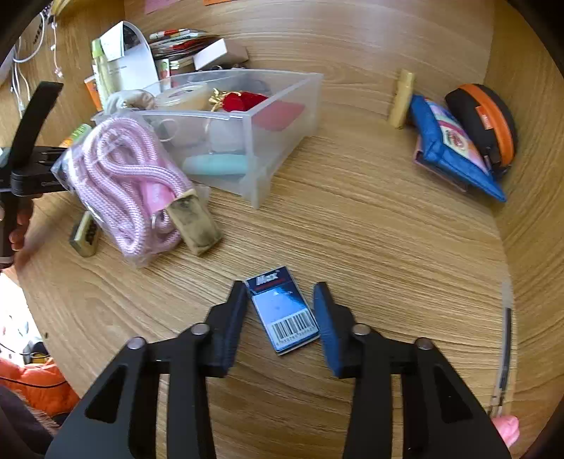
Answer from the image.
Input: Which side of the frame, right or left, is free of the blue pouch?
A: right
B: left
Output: B
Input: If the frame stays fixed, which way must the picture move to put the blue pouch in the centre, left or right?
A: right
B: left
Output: B
